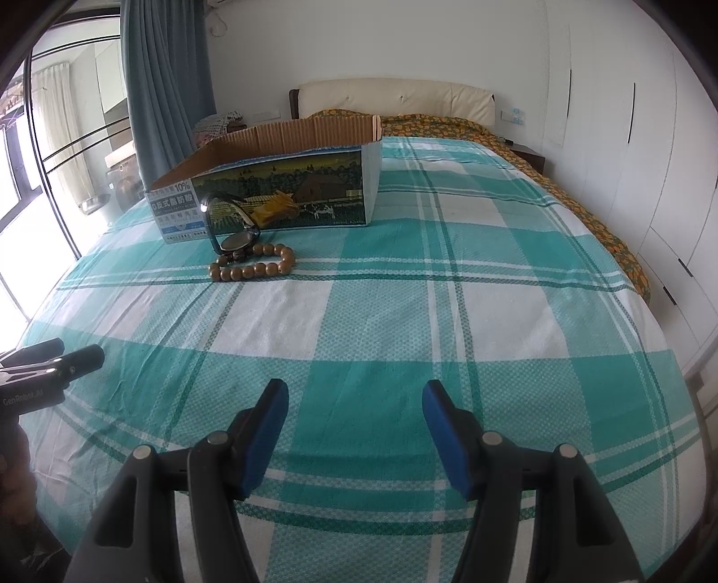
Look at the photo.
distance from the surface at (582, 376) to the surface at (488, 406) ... 0.080 m.
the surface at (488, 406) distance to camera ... 0.135 m.
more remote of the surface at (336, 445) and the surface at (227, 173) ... The surface at (227, 173).
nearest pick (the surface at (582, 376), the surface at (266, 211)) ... The surface at (582, 376).
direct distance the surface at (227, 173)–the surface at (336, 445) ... 0.262 m.
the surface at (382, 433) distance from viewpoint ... 0.132 m.
